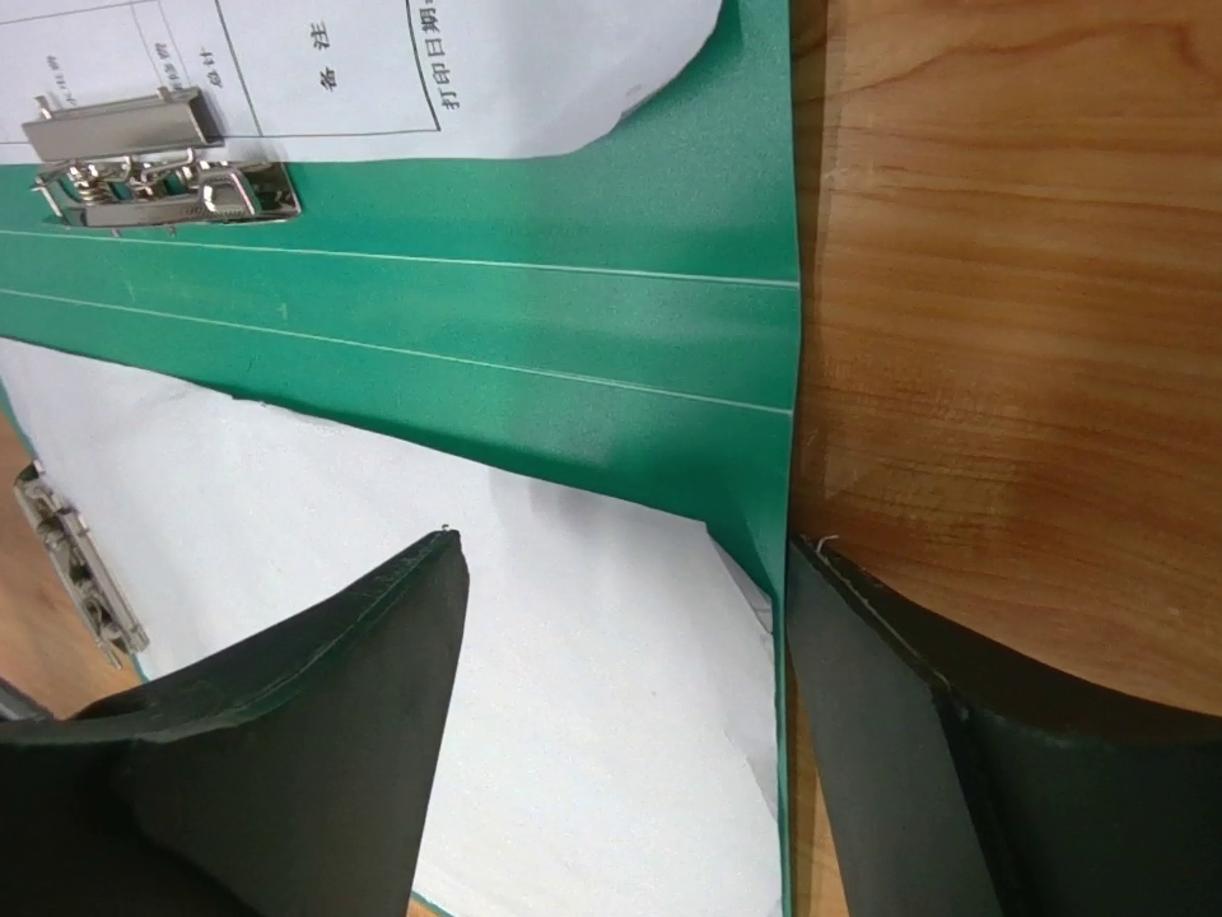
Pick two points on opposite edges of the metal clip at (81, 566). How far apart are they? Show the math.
Real span ≈ 9.2 cm
Edges: (27, 468), (129, 654)
Apparent span = sqrt((129 - 27)^2 + (654 - 468)^2) = 212 px
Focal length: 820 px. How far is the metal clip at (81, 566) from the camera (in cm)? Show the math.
Distance from the camera = focal length * real span / apparent span = 820 * 9.2 / 212 = 35.6 cm
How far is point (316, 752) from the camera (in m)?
0.08
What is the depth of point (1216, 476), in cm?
11.0
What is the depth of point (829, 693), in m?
0.13
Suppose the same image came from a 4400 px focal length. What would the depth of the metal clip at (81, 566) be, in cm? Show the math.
Distance from the camera = focal length * real span / apparent span = 4400 * 9.2 / 212 = 190.9 cm
